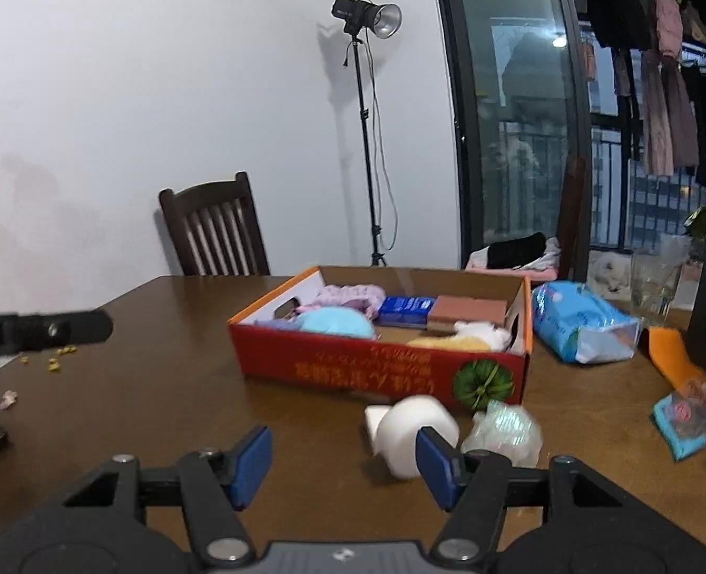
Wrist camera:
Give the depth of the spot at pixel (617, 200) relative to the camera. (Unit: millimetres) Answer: 2890 mm
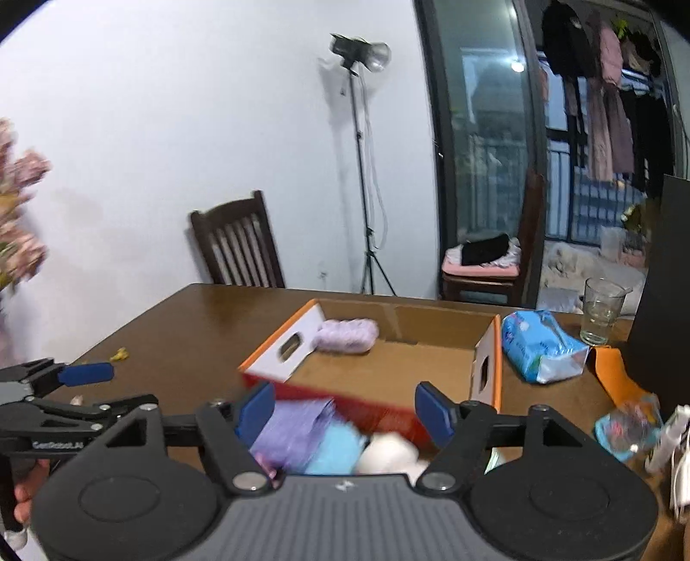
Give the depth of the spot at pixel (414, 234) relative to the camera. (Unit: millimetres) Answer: 1899 mm
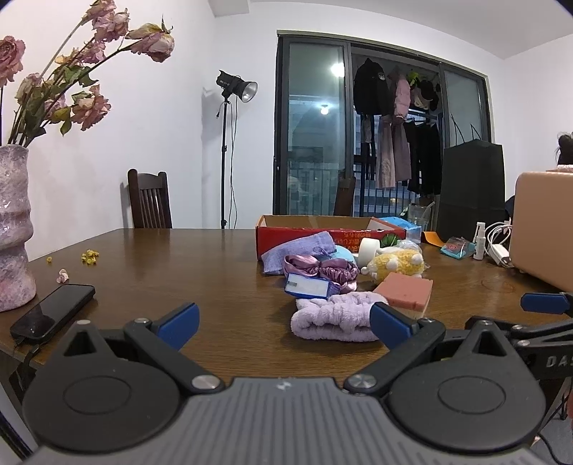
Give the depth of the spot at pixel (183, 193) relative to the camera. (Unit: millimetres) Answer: 1720 mm
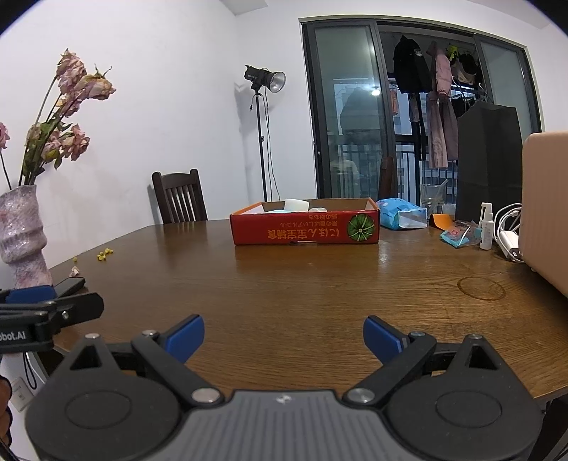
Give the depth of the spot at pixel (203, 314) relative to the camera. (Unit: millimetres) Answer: 315 mm
